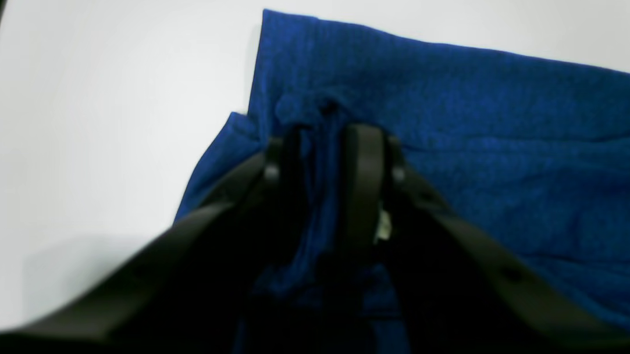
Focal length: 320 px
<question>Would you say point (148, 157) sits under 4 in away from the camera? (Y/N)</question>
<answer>N</answer>
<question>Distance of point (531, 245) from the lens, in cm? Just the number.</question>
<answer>12.4</answer>
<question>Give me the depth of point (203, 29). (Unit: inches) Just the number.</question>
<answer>5.2</answer>
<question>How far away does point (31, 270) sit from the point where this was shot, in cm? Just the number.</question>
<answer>12.2</answer>
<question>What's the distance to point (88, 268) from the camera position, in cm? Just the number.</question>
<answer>12.4</answer>
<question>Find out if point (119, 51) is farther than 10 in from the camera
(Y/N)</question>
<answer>N</answer>
